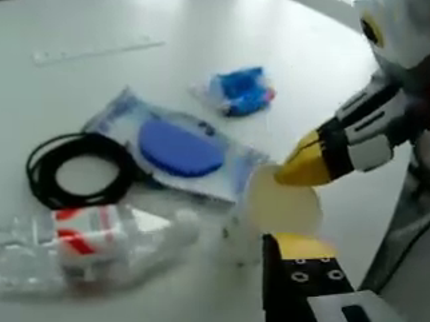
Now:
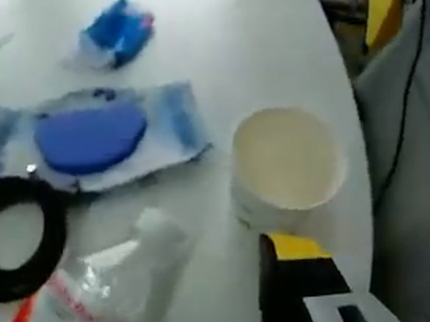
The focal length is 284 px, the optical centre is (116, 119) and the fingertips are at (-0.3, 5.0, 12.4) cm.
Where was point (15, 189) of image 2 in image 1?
[107, 148]
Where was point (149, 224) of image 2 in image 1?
[185, 218]
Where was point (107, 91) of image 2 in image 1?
[209, 127]
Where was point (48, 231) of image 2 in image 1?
[113, 186]
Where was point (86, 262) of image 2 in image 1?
[131, 210]
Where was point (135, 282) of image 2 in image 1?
[150, 241]
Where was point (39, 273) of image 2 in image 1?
[91, 203]
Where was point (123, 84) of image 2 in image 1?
[223, 130]
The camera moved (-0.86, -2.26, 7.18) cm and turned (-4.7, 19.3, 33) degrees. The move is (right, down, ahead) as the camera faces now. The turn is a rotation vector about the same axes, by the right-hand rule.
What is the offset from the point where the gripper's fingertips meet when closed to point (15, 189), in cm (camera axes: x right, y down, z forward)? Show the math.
Match in image 1: (107, 148)
Lens distortion: too large to triangulate
Estimated depth ≈ 22.2 cm
Right of the camera ≈ -8.5 cm
Down from the camera ≈ 5.9 cm
From the fingertips = (right, down, depth) - fingertips = (-8.5, 5.9, 22.2) - (-0.3, 5.0, 12.4) = (-8.2, 0.9, 9.8) cm
Between the fingers? no
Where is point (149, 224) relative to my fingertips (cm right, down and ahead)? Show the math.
Match in image 1: (185, 218)
Lens distortion: small
With the camera's turn undone = (185, 218) rotated by (4.7, -19.3, -33) degrees = (126, 166)
Shift in y = 166 - 224 = -58 px
Pixels from centre = 166 - 119 = 47 px
Depth = (focal length × move down - pixels from centre × move ahead) / shift = (284 × (-2.26) - 47 × 7.18) / (-58) = (-641.84 - 337.46) / (-58) = -979.3 / (-58) = 16.9 cm
Right of the camera ≈ 2.1 cm
Down from the camera ≈ 6.6 cm
From the fingertips = (right, down, depth) - fingertips = (2.1, 6.6, 16.9) - (-0.3, 5.0, 12.4) = (2.4, 1.6, 4.5) cm
Between the fingers? no
